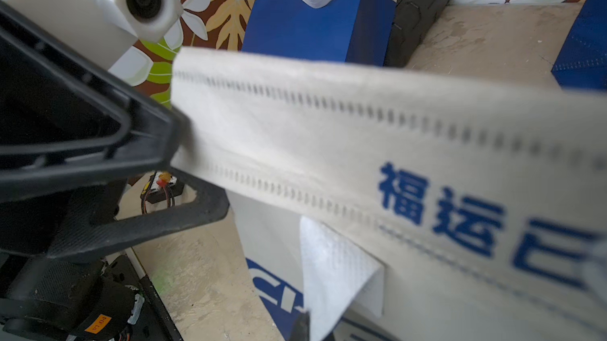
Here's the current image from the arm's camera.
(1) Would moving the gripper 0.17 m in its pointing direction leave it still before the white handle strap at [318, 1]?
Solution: yes
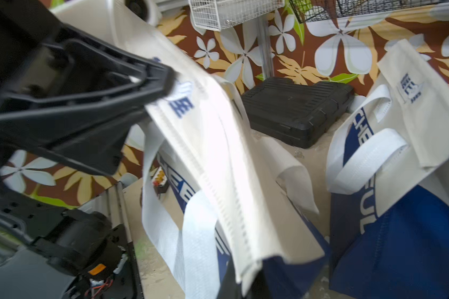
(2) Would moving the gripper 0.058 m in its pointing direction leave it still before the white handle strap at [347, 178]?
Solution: yes
